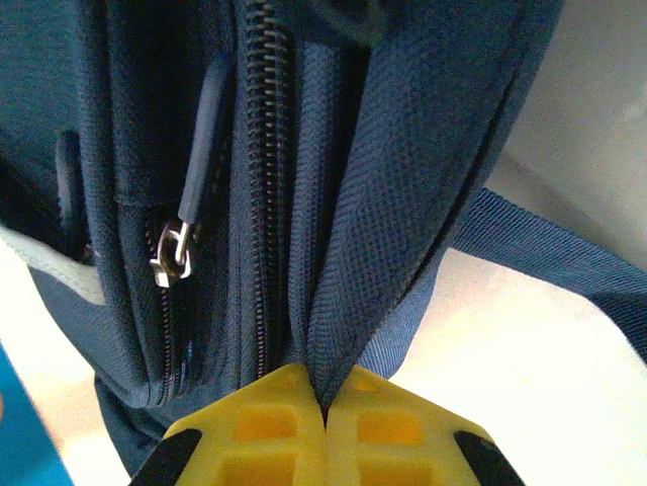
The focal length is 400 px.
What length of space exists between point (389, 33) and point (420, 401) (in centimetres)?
6.3

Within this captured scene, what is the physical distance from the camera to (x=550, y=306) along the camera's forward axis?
0.148 metres

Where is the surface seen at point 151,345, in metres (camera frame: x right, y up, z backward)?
(-0.050, -0.030, -0.116)

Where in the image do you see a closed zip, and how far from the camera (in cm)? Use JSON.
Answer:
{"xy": [265, 203], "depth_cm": 8.6}

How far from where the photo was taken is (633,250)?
12.4cm

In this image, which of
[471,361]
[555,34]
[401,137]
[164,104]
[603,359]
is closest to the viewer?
[401,137]

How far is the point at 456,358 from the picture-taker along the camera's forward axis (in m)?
0.186

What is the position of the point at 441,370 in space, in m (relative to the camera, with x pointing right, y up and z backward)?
(0.059, -0.062, -0.195)

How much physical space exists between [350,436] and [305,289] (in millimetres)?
30

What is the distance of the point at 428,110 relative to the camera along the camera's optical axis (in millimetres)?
63

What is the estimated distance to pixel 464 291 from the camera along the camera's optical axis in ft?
0.559

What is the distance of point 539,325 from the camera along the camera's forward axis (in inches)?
6.02

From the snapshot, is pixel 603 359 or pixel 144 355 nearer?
pixel 144 355

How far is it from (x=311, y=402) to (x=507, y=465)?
0.033m

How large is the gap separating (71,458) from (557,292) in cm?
76.9

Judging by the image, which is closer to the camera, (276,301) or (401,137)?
(401,137)

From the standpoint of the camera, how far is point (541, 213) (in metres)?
0.138

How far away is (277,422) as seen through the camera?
7.1cm
